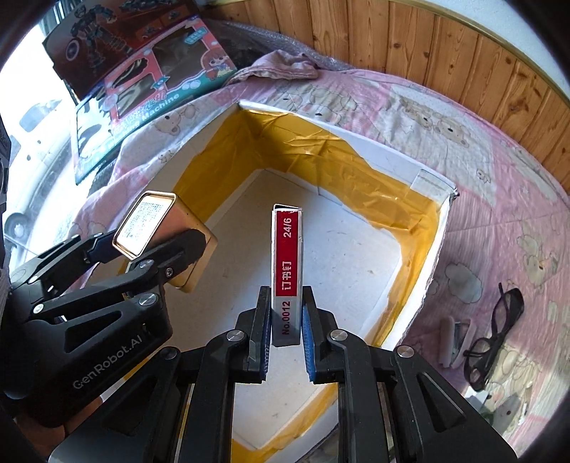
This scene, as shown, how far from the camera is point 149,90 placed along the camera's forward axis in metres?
0.362

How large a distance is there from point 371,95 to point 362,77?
0.080 meters

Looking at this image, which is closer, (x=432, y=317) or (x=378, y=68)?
(x=432, y=317)

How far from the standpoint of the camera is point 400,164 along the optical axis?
14.6cm

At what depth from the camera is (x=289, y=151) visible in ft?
0.743

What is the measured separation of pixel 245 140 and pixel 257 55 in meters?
0.424

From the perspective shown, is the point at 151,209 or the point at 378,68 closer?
the point at 151,209

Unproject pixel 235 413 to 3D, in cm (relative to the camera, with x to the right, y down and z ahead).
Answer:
(-5.3, 20.1, 18.4)

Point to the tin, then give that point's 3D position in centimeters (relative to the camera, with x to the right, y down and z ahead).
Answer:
(157, 232), at (-6.9, -0.2, 10.7)

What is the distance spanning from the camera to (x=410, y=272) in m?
0.154

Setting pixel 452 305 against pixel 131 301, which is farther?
pixel 452 305

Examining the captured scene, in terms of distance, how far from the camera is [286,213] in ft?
0.311

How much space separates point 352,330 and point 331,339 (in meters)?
0.154

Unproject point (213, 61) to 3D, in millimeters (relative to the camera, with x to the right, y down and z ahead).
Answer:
(-154, -391, 357)

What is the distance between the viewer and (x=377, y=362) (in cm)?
6.3

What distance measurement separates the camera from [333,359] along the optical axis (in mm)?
66

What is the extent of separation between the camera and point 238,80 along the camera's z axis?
38.3cm

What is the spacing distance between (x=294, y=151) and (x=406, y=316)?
0.189 meters
